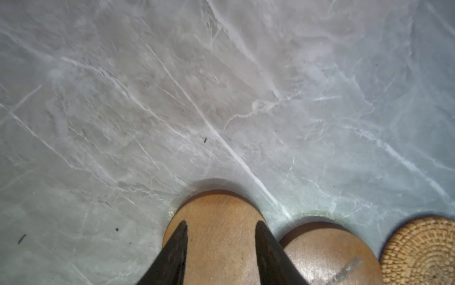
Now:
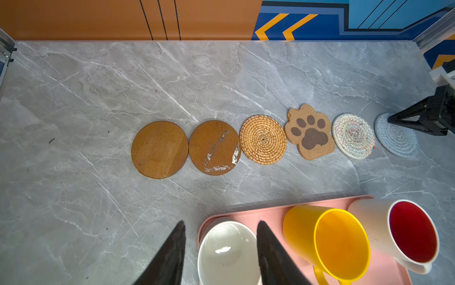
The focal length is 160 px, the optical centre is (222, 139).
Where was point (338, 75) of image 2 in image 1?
out of view
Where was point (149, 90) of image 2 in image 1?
[190, 137]
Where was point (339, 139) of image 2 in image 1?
out of view
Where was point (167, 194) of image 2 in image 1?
out of view
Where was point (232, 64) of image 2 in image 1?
[392, 68]
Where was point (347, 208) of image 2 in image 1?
out of view
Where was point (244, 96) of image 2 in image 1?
[408, 162]
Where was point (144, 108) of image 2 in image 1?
[182, 181]
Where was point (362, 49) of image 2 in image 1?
out of view
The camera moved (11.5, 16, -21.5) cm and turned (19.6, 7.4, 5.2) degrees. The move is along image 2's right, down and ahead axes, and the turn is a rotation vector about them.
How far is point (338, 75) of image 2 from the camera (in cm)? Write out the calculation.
Same point in image 1: out of view, so can't triangulate
Depth by eye ≈ 43.6 cm
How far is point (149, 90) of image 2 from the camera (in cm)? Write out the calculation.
Same point in image 1: (190, 137)
Lens distortion: small
Corrected for the turn = (190, 137) rotated by (-19.6, -7.4, -5.2) degrees = (168, 199)
Shift in y = 199 − 90 = 109 px
Pixels from centre = 199 − 139 = 60 px
Depth = (focal length × move down − pixels from centre × move ahead) ÷ shift = (160 × 16 − 60 × (-21.5)) ÷ 109 = (2560 − (-1290)) ÷ 109 = 3850 ÷ 109 = 35.3 cm
